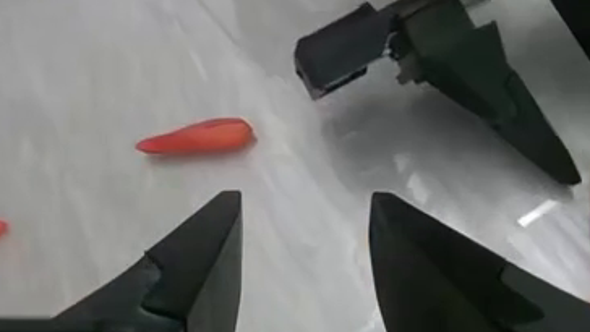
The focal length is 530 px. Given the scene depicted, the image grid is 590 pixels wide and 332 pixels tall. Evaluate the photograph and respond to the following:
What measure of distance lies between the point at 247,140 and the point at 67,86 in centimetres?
12.7

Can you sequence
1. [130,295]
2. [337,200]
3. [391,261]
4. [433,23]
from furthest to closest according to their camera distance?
[337,200] > [433,23] > [391,261] > [130,295]

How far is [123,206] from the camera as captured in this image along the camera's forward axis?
25.8 cm

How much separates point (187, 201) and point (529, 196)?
0.150 m

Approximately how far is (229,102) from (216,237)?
19.6cm

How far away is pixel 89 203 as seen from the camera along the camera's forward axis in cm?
26.3

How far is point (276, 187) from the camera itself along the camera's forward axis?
0.245 metres

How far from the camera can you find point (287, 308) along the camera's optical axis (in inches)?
8.71

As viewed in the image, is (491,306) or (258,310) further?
(258,310)

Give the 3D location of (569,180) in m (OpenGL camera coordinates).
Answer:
(0.106, -0.005, -0.212)

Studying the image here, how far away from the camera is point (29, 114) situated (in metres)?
0.299

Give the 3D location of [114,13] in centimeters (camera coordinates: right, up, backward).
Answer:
(-11.6, 9.7, -32.0)

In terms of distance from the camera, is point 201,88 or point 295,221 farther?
point 201,88

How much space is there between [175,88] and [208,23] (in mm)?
46

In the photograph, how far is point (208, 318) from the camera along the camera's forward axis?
6.9 centimetres

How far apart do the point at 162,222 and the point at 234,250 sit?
0.171 meters

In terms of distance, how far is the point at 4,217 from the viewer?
271 mm

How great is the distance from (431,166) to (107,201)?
157mm

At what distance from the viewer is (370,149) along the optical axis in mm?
242

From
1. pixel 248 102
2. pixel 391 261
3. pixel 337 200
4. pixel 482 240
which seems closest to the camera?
pixel 391 261

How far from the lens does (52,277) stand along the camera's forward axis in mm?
250

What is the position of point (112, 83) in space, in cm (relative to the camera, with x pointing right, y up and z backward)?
(-10.6, 4.8, -29.5)

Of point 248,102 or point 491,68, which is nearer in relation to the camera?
point 491,68
